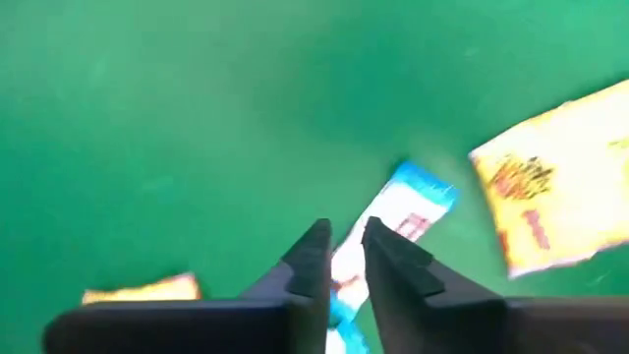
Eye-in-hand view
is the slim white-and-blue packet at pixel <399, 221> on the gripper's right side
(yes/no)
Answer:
yes
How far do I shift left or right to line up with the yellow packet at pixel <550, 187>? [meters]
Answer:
Estimate: 0.090 meters right.
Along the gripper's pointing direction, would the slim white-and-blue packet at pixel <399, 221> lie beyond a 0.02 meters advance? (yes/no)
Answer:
yes
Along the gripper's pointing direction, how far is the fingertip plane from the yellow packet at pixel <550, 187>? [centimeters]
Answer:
About 3.2 centimeters.
